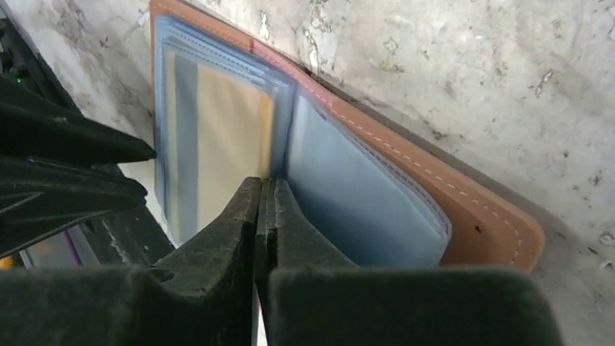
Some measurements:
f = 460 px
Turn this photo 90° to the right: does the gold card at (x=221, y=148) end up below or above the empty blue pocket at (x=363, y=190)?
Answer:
above
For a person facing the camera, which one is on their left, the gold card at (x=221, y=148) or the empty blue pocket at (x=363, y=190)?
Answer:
the empty blue pocket
